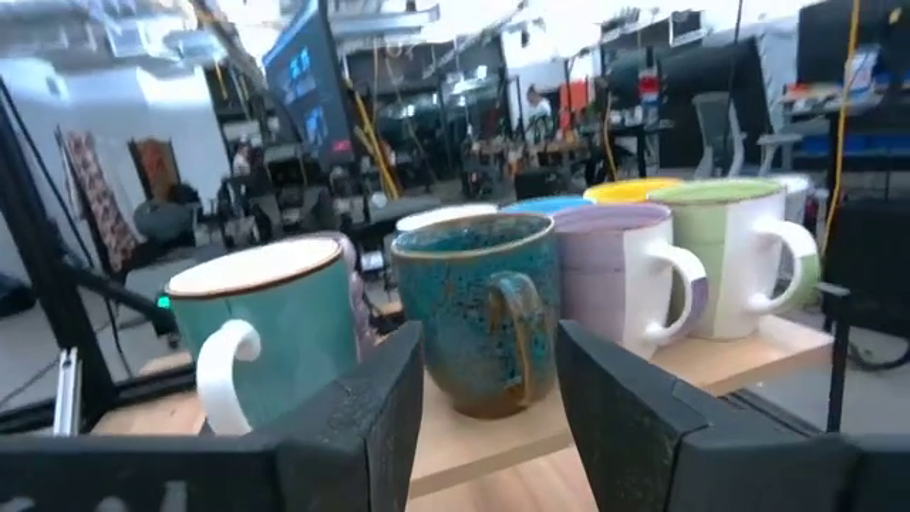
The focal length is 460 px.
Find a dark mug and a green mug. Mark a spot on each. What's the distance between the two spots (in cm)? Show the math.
Dark mug: at (475, 262), depth ~ 23.4 cm
Green mug: at (260, 300), depth ~ 22.1 cm
Gap across the image ~ 10.6 cm
Depth gap = 23.4 - 22.1 = 1.3 cm
Straight-line distance = sqrt(gap across the image**2 + depth gap**2) = sqrt(10.6**2 + 1.3**2) = 10.7 cm
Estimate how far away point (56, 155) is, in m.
3.408
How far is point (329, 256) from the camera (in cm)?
25.1
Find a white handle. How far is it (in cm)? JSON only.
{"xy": [232, 343], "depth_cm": 20.4}
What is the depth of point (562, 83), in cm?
465.4
